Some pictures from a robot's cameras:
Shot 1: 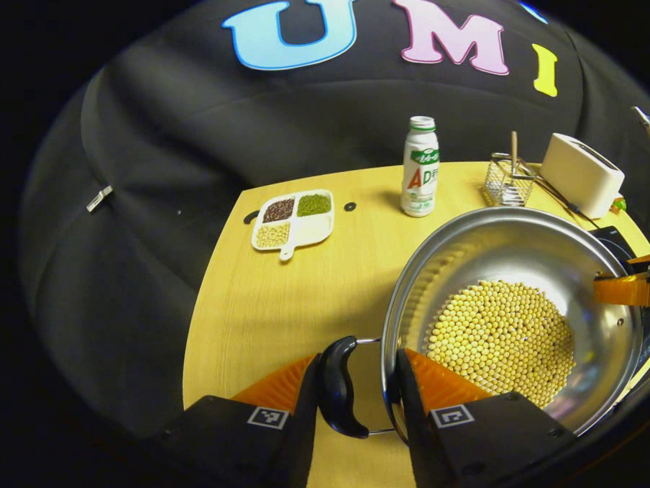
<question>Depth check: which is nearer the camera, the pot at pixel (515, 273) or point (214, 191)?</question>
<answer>Pretty sure it's the pot at pixel (515, 273).</answer>
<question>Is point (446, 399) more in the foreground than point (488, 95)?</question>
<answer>Yes.</answer>
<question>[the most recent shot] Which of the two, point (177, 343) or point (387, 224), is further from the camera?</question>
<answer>The farther one is point (177, 343).</answer>
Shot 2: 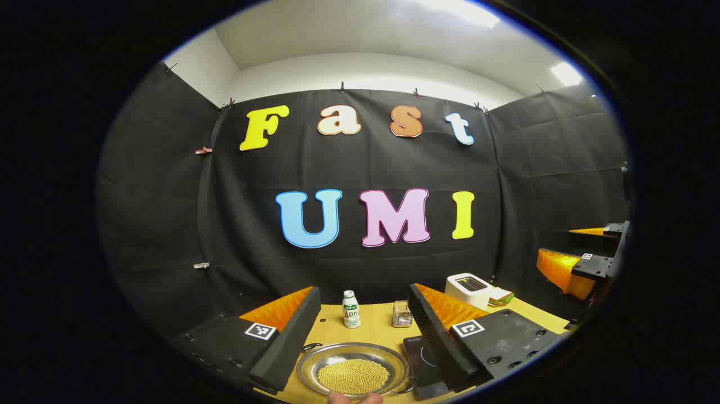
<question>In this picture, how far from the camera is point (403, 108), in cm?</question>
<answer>94.5 cm or so.</answer>
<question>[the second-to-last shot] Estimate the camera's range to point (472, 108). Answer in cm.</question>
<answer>45.5 cm from the camera.</answer>
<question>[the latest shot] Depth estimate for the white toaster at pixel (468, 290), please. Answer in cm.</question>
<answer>Somewhere near 50.6 cm.</answer>
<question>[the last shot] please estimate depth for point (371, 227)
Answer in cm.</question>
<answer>The depth is 89.0 cm.</answer>
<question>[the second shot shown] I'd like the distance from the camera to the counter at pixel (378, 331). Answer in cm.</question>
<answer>Close to 52.6 cm.</answer>
